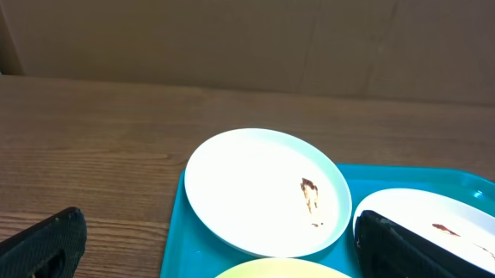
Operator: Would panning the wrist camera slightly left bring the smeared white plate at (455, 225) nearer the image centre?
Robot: no
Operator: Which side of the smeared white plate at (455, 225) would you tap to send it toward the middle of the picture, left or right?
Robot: right
